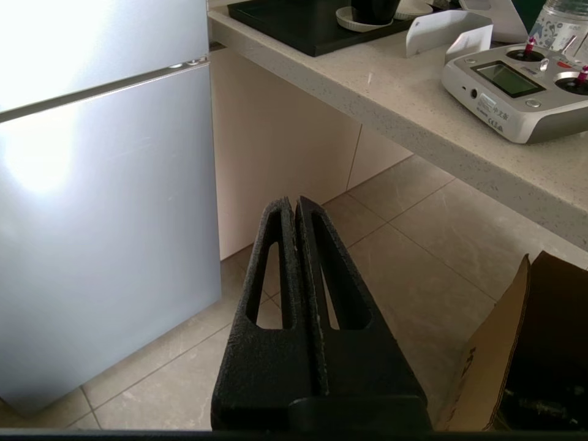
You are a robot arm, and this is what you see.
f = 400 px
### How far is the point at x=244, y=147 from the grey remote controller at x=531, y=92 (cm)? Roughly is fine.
About 68 cm, straight-line.

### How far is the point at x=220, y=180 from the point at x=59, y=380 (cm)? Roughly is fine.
About 65 cm, straight-line.

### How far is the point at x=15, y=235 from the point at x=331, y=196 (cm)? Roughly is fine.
About 106 cm, straight-line.

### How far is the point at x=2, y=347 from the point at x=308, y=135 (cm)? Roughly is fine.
About 93 cm, straight-line.

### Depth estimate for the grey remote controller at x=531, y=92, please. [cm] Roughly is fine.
About 50 cm from the camera.

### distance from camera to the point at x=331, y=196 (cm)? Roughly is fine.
I'd estimate 150 cm.

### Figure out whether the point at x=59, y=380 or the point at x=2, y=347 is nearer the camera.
That would be the point at x=2, y=347.

